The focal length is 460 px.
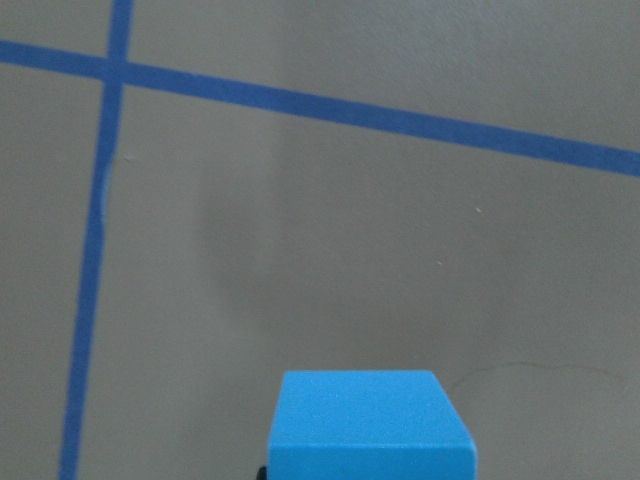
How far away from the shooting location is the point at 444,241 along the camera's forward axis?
21.8cm

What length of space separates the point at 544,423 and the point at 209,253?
18.2 cm

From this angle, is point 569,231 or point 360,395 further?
point 569,231

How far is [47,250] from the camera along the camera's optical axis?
9.29 inches

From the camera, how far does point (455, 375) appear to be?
22.3cm

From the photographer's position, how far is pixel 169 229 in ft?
0.753

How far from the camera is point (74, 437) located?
0.794ft

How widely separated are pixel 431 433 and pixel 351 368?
11.6 centimetres

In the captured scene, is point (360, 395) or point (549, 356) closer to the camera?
point (360, 395)

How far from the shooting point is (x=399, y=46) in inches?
8.38

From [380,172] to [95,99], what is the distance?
0.475ft

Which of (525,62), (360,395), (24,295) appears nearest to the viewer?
(360,395)

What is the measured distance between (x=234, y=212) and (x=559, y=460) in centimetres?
19.8

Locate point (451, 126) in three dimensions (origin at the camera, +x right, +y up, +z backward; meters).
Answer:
(0.061, 0.052, -0.213)

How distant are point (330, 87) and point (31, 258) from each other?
0.175 metres

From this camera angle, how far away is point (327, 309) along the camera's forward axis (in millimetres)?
226

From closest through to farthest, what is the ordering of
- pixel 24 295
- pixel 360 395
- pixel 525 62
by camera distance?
pixel 360 395 → pixel 525 62 → pixel 24 295

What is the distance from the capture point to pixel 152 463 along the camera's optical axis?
240 mm

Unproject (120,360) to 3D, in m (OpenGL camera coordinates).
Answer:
(-0.103, -0.063, -0.237)

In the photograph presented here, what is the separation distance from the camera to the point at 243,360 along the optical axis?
0.232 meters

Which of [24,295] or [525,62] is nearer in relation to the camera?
[525,62]

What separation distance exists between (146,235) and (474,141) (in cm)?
16.5

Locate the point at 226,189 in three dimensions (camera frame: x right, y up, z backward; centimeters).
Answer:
(-4.6, 2.4, -22.5)
